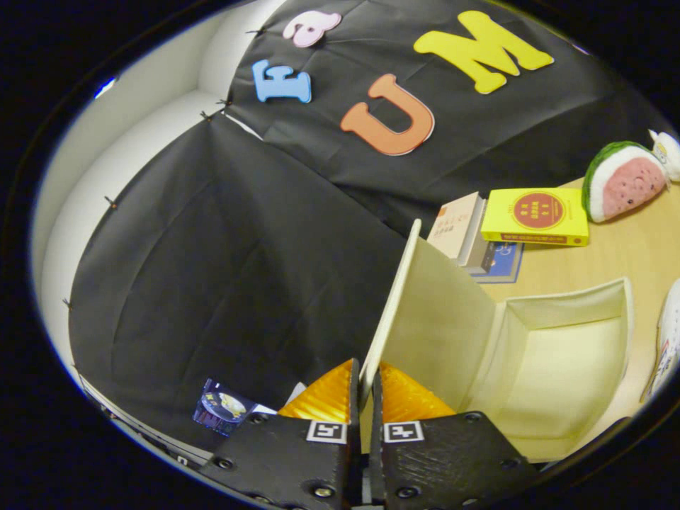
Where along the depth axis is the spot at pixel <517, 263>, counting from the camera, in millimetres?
437

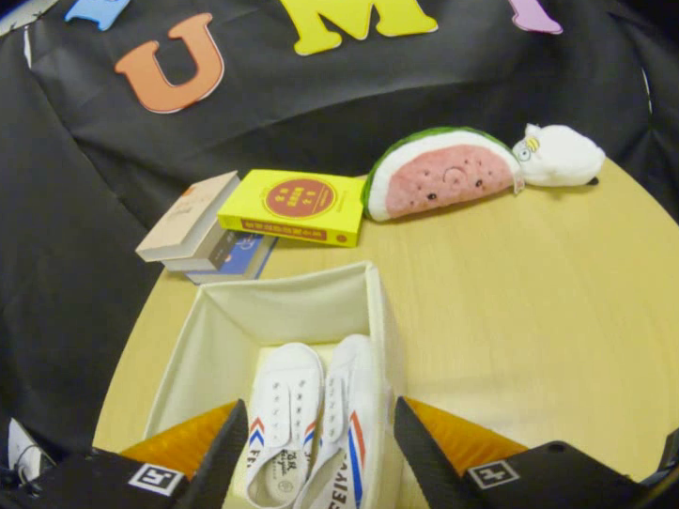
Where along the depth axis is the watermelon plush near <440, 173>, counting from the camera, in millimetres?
458

